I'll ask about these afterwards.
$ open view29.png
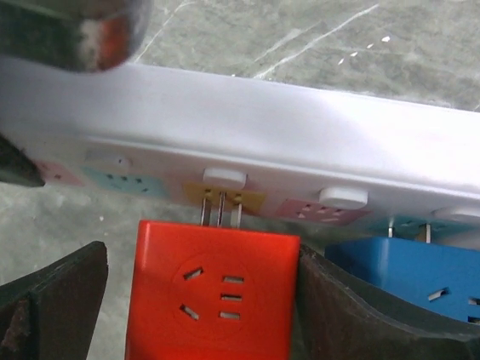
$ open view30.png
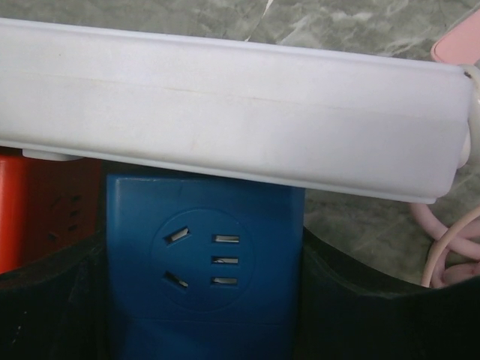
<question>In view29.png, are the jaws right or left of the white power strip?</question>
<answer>right</answer>
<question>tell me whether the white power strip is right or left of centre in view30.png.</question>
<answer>right</answer>
